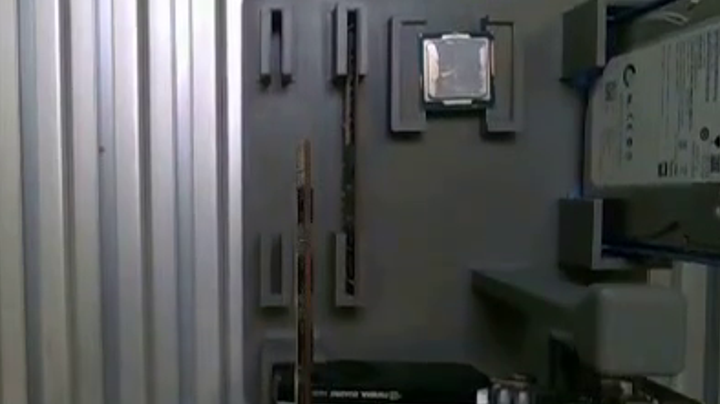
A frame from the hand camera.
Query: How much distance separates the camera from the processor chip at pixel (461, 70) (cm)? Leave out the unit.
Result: 34.8
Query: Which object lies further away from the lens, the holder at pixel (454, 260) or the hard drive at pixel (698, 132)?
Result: holder
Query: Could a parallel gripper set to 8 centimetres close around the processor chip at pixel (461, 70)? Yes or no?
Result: yes
